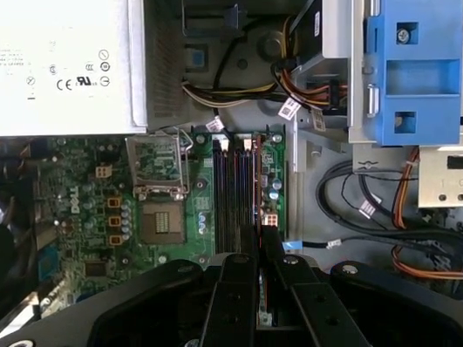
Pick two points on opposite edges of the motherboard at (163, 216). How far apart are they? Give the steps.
Actual size ≈ 22.2 cm
Edges: (54, 223), (285, 209)
Size in pixels = sqrt((285 - 54)^2 + (223 - 209)^2) = 231 px
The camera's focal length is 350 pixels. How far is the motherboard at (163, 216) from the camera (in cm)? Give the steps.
Distance = focal length * actual size / size in pixels = 350 * 22.2 / 231 = 33.6 cm
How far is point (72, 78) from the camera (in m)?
0.18
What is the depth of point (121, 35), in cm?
17.7
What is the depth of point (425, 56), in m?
0.17
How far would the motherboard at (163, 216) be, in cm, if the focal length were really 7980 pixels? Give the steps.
Distance = focal length * actual size / size in pixels = 7980 * 22.2 / 231 = 766.9 cm
